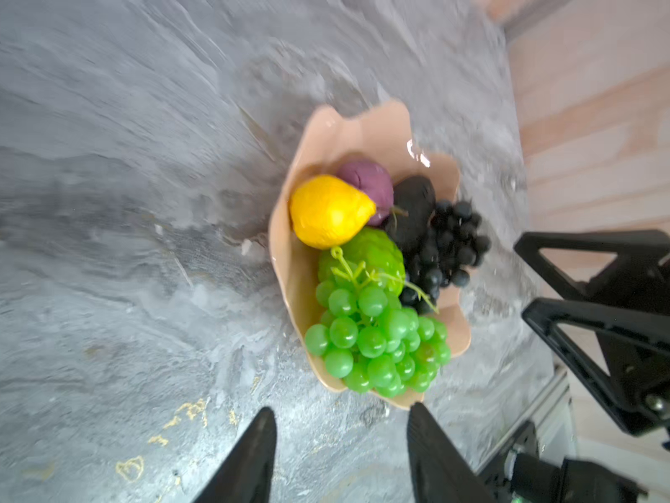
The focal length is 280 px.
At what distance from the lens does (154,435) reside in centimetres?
18.8

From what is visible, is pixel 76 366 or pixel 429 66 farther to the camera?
pixel 429 66

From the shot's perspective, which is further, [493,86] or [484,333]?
[493,86]

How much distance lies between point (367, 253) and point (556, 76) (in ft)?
2.225

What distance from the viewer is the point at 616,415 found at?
14.1 cm

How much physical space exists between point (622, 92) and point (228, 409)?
79.7 cm

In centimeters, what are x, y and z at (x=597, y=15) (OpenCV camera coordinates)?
(50.2, -42.0, 53.8)

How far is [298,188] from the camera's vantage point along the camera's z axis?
0.212m

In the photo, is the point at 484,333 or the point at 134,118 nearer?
the point at 134,118

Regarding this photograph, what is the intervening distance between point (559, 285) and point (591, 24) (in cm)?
65.3

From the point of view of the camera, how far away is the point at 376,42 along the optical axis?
35.8 centimetres

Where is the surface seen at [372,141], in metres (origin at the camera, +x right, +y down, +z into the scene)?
(0.037, -0.100, 0.278)

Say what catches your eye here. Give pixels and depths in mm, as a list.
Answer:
- bowl (365,130): 264 mm

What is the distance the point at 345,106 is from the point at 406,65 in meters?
0.142

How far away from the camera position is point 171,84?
219 mm

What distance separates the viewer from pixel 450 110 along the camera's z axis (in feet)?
1.457

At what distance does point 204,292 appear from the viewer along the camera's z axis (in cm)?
21.5

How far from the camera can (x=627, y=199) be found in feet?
1.739
